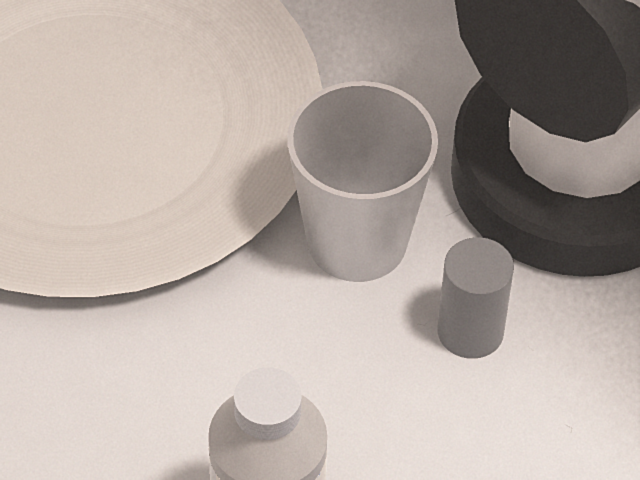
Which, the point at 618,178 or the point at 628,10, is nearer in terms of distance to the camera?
the point at 628,10

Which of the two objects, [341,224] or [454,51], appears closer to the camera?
[341,224]

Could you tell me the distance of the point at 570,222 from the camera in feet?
3.780

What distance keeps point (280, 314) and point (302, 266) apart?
0.107 ft

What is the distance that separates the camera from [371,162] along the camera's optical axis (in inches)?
46.24

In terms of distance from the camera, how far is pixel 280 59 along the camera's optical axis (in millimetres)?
1242

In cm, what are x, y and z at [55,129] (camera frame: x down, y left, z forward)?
(-6.0, 14.4, 122.2)

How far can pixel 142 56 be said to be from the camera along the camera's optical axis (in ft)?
4.114

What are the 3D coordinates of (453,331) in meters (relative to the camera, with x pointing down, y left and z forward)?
(0.046, -0.067, 1.130)

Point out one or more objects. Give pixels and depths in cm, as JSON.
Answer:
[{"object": "cup", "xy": [360, 159], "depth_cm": 117.4}, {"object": "bottle", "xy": [267, 431], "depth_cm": 99.2}]

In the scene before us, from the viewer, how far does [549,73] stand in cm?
107.1

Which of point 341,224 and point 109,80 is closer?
point 341,224

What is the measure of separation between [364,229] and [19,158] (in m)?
0.208

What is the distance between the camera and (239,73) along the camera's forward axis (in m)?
1.242

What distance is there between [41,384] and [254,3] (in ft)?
0.875

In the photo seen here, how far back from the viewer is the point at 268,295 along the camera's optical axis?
1165 mm

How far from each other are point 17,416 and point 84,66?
226 mm

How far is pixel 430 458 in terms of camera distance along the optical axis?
1109mm
